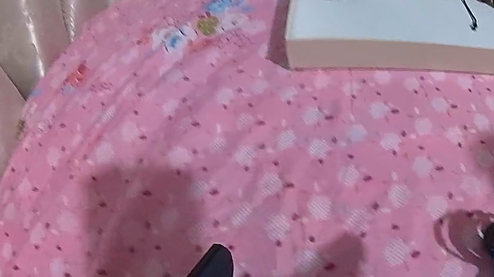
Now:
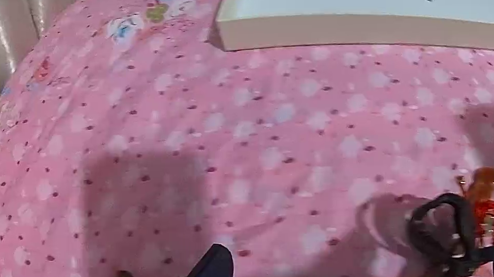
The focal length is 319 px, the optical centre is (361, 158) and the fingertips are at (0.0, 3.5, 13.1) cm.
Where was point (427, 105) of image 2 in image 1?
[484, 129]
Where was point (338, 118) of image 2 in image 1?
[409, 139]
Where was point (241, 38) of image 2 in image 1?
[306, 57]
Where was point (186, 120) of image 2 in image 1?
[254, 136]
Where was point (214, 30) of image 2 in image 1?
[276, 48]
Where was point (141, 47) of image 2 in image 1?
[195, 58]
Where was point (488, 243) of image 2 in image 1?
out of view
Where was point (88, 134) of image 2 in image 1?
[141, 144]
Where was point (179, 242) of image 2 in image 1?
[257, 257]
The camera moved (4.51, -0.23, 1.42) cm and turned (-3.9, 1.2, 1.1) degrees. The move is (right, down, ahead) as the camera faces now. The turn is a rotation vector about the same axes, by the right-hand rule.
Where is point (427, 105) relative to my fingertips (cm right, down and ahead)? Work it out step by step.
In image 1: (484, 129)
Lens distortion: too large to triangulate
Depth ~ 22.9 cm
Right of the camera ~ 4.9 cm
Down from the camera ~ -3.9 cm
Offset = (right, down, depth) - fingertips = (4.9, -3.9, 22.9) - (0.0, 3.5, 13.1) = (4.9, -7.4, 9.8) cm
Between the fingers? no
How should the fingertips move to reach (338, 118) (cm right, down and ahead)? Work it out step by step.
In image 1: (409, 139)
Lens distortion: small
Corrected for the turn = (409, 139) rotated by (3.9, -1.2, -1.1) degrees = (402, 116)
Disparity in x = 402 - 338 = 64 px
Pixels from centre = 402 - 361 = 41 px
Depth = (focal length * move right - pixels from centre * move ahead) / disparity = (319 * 4.51 - 41 * 1.42) / 64 = (1438.69 - 58.22) / 64 = 1380.47 / 64 = 21.6 cm
Right of the camera = (x - centre x) * depth / focal length = (338 - 361) * 21.6 / 319 = -1.6 cm
Down from the camera = (y - centre y) * depth / focal length = (118 - 158) * 21.6 / 319 = -2.7 cm
Offset = (right, down, depth) - fingertips = (-1.6, -2.7, 21.6) - (0.0, 3.5, 13.1) = (-1.6, -6.2, 8.5) cm
Between the fingers? no
